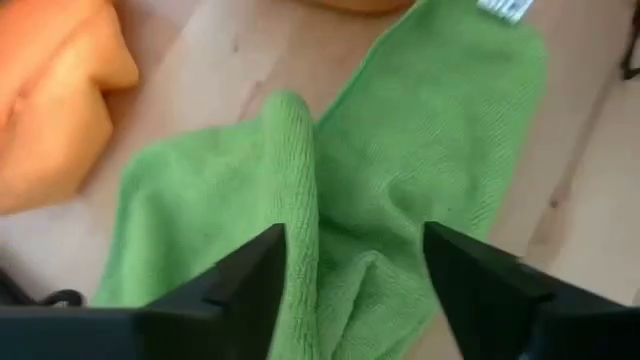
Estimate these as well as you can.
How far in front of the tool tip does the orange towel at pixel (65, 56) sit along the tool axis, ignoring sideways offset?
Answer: Roughly 14.6 centimeters ahead of the tips.
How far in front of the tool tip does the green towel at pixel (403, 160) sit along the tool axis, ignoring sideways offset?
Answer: Roughly 6.5 centimeters ahead of the tips.
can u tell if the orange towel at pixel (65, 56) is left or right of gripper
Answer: Left, no doubt.
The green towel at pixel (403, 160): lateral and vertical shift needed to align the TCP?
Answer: Move 3.1 centimeters to the right and 1.0 centimeters up to align with the green towel at pixel (403, 160).
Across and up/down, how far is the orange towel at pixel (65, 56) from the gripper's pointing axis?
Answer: The alignment correction needed for the orange towel at pixel (65, 56) in gripper coordinates is 19.2 centimeters to the left and 6.3 centimeters up.
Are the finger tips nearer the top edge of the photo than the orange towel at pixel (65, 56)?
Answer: No.
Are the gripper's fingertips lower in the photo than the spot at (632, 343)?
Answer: No.
